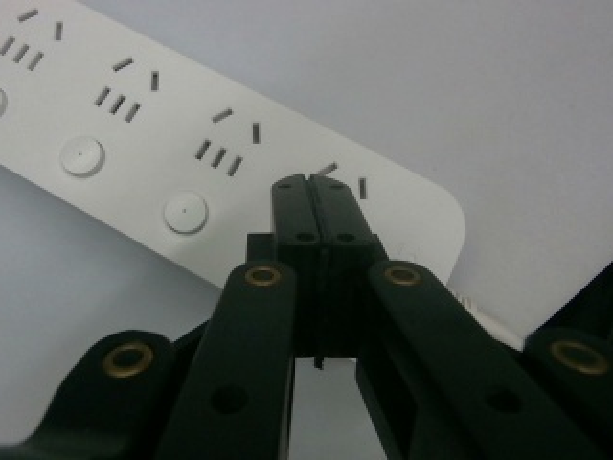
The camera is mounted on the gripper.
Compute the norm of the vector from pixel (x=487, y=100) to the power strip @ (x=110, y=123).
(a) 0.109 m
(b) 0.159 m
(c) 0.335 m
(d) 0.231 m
(b)
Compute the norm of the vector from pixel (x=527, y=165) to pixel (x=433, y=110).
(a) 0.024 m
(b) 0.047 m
(b)
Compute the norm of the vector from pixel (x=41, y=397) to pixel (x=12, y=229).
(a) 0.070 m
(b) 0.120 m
(a)
